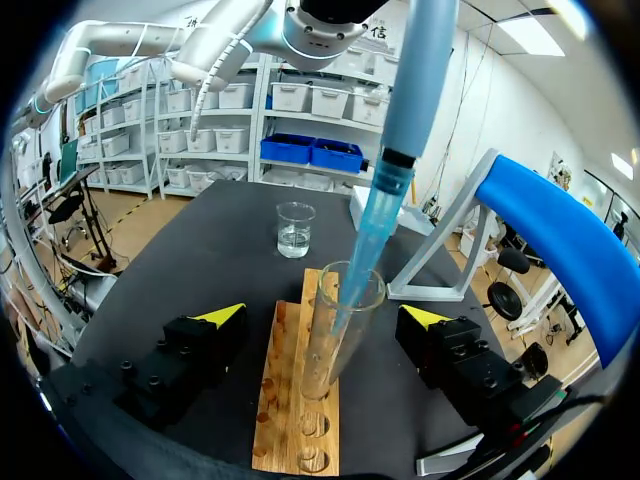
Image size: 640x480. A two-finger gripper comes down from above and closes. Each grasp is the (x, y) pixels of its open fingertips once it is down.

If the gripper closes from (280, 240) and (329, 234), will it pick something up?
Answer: No

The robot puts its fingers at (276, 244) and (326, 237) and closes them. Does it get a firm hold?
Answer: No

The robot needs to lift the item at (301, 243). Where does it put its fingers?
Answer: [[270, 223], [318, 227]]

